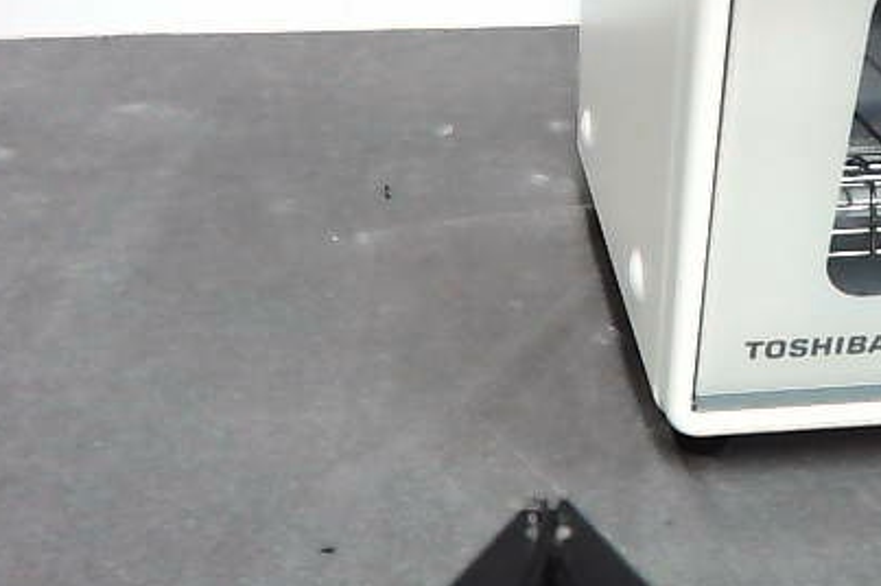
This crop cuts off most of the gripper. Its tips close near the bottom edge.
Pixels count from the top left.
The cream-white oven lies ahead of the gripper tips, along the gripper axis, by 13.7 centimetres.
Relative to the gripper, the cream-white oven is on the right.
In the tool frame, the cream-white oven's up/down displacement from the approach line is 2.7 centimetres up.
